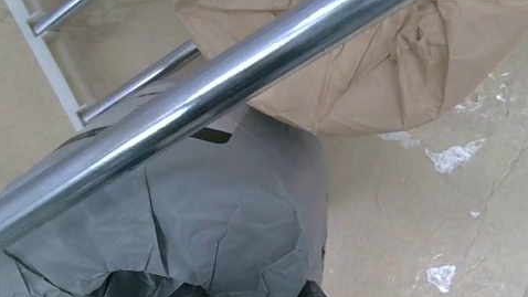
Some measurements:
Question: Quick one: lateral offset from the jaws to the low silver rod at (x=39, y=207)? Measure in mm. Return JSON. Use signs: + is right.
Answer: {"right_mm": -51}

